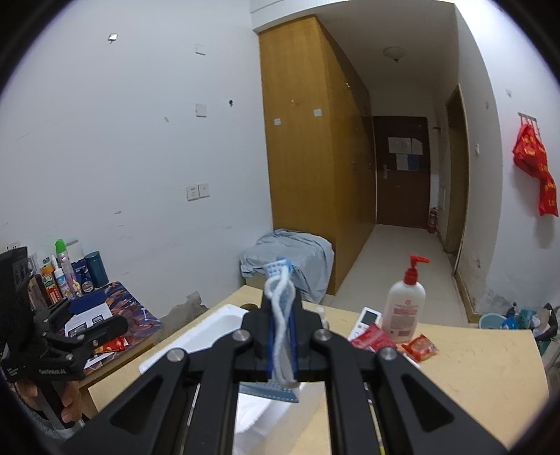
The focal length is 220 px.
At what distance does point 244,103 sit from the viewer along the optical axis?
142.8 centimetres

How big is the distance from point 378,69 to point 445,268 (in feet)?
9.294

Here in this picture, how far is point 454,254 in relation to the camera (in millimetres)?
2107

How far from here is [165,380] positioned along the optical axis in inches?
2.02

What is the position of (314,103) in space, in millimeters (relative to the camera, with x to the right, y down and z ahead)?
(263, -1031, 1398)

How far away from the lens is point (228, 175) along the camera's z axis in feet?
4.672

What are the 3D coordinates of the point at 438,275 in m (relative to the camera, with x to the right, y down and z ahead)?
(1.729, 0.404, 1.861)

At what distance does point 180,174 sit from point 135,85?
0.617m

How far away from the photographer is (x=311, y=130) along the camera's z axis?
58.70 inches

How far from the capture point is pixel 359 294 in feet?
5.984

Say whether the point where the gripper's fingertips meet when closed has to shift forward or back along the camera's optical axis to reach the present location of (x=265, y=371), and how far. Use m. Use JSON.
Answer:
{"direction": "back", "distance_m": 0.062}

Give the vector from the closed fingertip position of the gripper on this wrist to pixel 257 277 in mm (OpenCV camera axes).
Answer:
(-163, 235, 1360)

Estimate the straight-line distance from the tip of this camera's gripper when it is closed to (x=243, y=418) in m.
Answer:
0.270

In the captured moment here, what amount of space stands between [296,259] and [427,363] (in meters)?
1.166

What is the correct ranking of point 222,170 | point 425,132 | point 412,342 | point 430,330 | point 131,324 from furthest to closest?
point 425,132
point 222,170
point 131,324
point 430,330
point 412,342

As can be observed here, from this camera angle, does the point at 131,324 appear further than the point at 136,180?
No

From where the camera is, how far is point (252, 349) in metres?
0.076

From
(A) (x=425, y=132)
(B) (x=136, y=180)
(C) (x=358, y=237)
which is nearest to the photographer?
(B) (x=136, y=180)

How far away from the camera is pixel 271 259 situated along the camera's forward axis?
4.894ft

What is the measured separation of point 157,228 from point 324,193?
1.195 meters

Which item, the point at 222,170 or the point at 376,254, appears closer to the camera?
the point at 222,170

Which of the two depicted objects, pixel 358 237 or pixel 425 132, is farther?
pixel 425 132

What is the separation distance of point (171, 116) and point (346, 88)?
175.0cm

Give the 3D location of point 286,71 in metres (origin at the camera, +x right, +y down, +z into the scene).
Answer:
(0.047, -1.402, 1.403)

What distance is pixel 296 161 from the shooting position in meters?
1.641

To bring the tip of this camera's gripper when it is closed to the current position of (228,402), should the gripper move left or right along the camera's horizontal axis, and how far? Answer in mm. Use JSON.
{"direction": "left", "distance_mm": 17}

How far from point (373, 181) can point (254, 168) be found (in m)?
2.459
